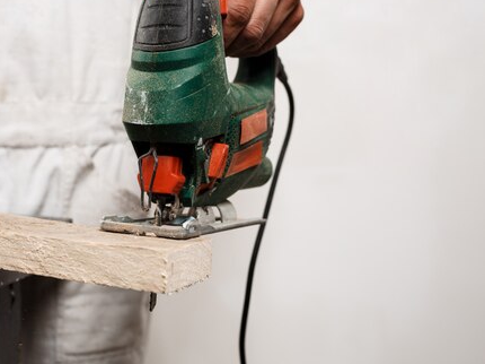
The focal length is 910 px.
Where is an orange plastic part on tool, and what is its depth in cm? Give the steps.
Pixel: (162, 174)
Endpoints: (142, 170), (185, 180)
Apparent span = sqrt((185 - 142)**2 + (180 - 170)**2) = 44 px
Real span ~ 3.2 cm
Depth = focal length * real span / apparent span = 910 * 3.2 / 44 = 66.2 cm
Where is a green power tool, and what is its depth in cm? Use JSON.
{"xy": [194, 107], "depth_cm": 63.6}
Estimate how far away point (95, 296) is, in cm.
92.6
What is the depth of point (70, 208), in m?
0.929
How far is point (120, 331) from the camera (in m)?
0.945
